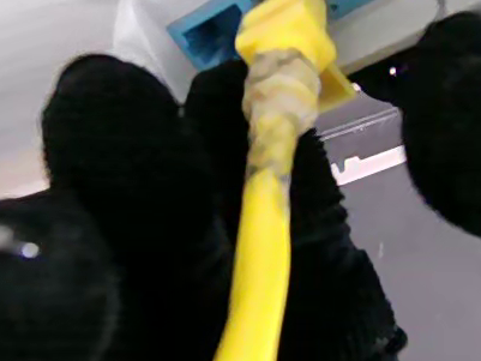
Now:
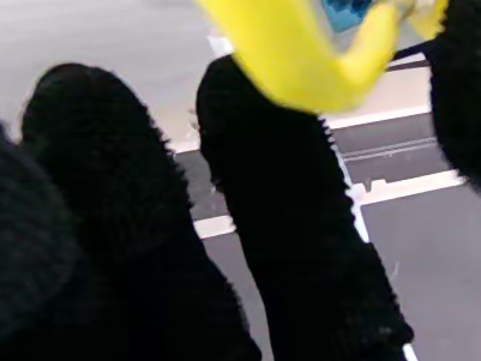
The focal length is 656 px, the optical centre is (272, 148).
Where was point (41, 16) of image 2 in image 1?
out of view
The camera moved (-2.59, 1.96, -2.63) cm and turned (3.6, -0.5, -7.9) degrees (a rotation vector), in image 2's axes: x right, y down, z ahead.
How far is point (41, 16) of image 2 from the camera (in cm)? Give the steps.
Same point in image 1: out of view, so can't triangulate
Depth by eye ≈ 25.8 cm
